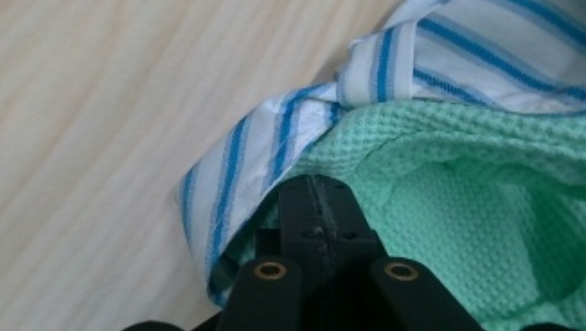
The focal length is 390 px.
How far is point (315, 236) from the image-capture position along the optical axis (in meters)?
0.078

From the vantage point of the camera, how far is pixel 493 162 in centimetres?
10.3

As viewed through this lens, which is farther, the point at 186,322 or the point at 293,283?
the point at 186,322

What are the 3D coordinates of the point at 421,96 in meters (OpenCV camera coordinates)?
(0.035, -0.019, 0.111)

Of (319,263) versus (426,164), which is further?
(426,164)

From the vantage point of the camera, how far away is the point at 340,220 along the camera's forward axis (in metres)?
0.082

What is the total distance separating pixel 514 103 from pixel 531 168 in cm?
2.6

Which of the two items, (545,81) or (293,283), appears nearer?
(293,283)

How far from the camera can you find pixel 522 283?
9.6 cm

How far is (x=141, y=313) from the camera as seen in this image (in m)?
0.103

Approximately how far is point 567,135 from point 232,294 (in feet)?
0.297

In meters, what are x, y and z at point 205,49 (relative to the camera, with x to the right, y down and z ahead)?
(-0.031, -0.041, 0.138)

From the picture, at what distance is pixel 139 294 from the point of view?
0.105 meters

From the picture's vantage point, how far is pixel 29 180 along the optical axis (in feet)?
0.375

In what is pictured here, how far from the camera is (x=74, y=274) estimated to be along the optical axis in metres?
0.105

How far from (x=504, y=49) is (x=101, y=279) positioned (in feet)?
0.447

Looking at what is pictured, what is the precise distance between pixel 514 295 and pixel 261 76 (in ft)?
0.323

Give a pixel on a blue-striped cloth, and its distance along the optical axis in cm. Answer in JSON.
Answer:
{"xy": [471, 49], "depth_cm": 12.0}
